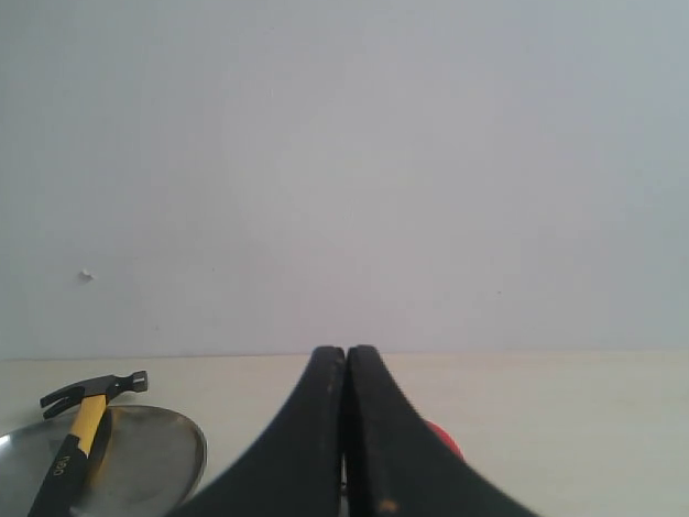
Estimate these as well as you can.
Comparing pixel x=175, y=396 and pixel x=120, y=503, the more distant object is pixel x=175, y=396.
The distance between the lens and pixel x=97, y=72 is 62.7 centimeters.
Pixel x=514, y=282 lies at roughly 66.0 centimeters from the camera.
Looking at pixel x=323, y=356 and pixel x=148, y=113, what sits nearer the lens is pixel x=323, y=356.
As the crow flies, pixel x=97, y=72 to pixel x=148, y=113 is 7.2 centimeters.
The camera is separated from pixel x=540, y=440 by 52.3 centimeters.
The actual distance between pixel x=120, y=503 and pixel x=175, y=396 is close to 17.4 centimeters.
